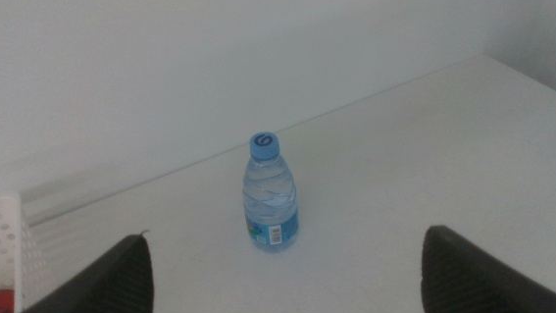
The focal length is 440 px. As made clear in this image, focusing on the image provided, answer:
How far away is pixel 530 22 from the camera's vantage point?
2.959 feet

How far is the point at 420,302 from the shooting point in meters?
0.501

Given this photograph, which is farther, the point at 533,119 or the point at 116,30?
the point at 533,119

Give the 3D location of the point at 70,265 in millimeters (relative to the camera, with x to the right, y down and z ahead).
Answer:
(-273, 143, 587)

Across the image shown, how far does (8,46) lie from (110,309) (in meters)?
0.506

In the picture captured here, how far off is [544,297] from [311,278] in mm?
474

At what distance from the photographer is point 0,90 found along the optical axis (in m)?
0.519

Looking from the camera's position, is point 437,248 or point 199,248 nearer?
point 437,248

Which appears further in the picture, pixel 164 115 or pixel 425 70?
pixel 425 70

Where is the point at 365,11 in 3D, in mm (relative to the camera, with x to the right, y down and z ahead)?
(136, -227, 693)

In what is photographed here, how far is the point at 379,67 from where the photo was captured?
782 mm

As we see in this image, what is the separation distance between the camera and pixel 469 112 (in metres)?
0.748

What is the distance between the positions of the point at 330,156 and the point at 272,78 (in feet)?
0.505

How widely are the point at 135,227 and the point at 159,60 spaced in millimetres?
234

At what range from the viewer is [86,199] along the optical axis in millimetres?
668

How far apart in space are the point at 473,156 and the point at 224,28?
0.410m

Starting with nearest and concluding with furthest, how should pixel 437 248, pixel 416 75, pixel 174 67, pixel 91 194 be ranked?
pixel 437 248
pixel 174 67
pixel 91 194
pixel 416 75

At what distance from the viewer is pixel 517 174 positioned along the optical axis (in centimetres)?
63.3

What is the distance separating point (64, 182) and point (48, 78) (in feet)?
0.540

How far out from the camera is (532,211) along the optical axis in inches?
22.84

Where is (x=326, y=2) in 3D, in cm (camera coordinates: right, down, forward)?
(7.0, -22.6, 65.0)

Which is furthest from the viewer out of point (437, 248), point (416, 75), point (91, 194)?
point (416, 75)

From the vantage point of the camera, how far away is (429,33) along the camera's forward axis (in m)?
0.788
